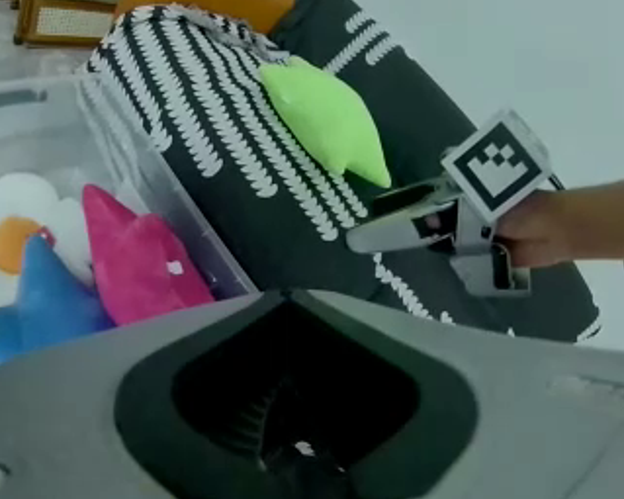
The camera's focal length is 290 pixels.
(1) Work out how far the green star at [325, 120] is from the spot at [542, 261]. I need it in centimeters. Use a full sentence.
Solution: The spot at [542, 261] lies at a distance from the green star at [325, 120] of about 41.8 cm.
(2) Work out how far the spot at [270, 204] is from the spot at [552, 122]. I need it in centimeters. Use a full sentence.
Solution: The spot at [552, 122] lies at a distance from the spot at [270, 204] of about 87.1 cm.
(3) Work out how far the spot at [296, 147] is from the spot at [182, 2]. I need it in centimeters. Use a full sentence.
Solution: The spot at [182, 2] lies at a distance from the spot at [296, 147] of about 46.0 cm.
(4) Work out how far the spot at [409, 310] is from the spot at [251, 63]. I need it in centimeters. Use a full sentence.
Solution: The spot at [251, 63] lies at a distance from the spot at [409, 310] of about 70.3 cm.
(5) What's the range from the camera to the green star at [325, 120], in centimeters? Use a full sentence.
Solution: The green star at [325, 120] is at a depth of 51.6 cm.
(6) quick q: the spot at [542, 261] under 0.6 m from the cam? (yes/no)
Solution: yes
